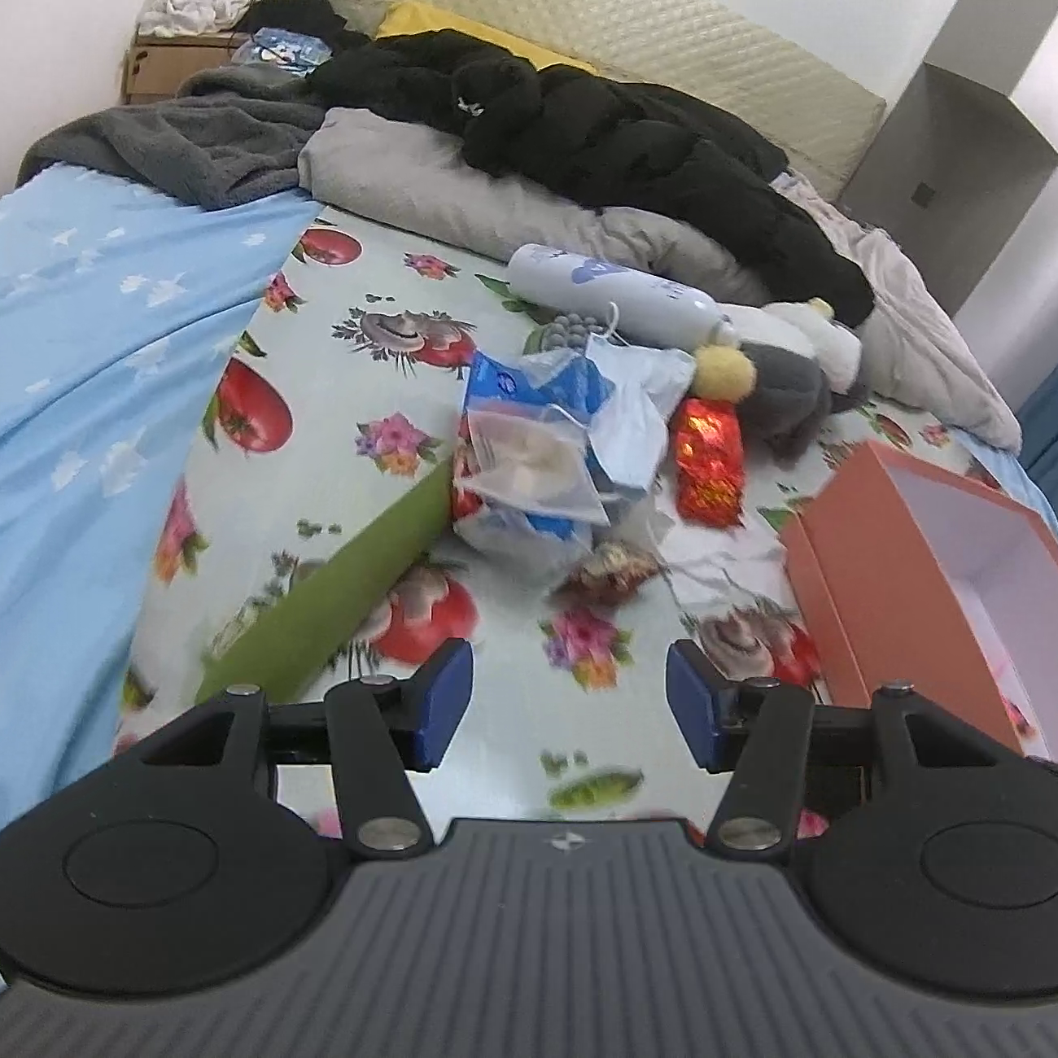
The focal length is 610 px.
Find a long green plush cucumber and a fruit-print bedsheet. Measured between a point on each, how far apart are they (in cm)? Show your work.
Long green plush cucumber: pixel (337, 602), depth ≈ 28.0 cm
Fruit-print bedsheet: pixel (507, 699), depth ≈ 30.8 cm
Difference across the image ≈ 9.7 cm
Depth difference = 30.8 - 28.0 = 2.8 cm
Distance = sqrt(difference across the image^2 + depth difference^2) = sqrt(9.7^2 + 2.8^2) = 10.1 cm
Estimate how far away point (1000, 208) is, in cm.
155.9
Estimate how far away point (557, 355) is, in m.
0.404
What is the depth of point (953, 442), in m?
0.794
